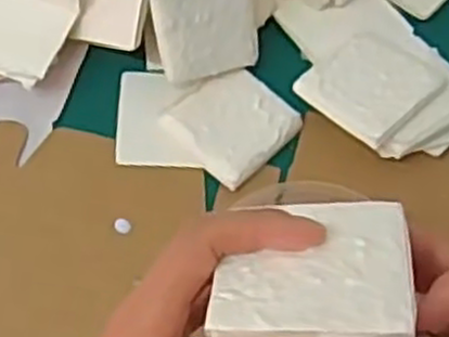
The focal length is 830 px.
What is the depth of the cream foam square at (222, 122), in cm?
52.3
